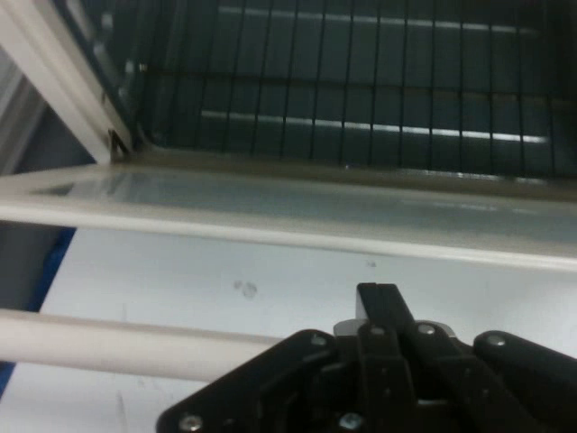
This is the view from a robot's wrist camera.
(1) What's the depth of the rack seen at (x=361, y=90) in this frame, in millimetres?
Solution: 477 millimetres.
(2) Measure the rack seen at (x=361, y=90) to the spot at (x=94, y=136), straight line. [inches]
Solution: 8.9 inches.
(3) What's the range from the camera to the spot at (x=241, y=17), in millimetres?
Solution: 496 millimetres.
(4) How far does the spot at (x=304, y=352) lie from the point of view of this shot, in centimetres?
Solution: 12.7 centimetres.
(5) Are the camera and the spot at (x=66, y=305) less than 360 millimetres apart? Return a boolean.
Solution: False
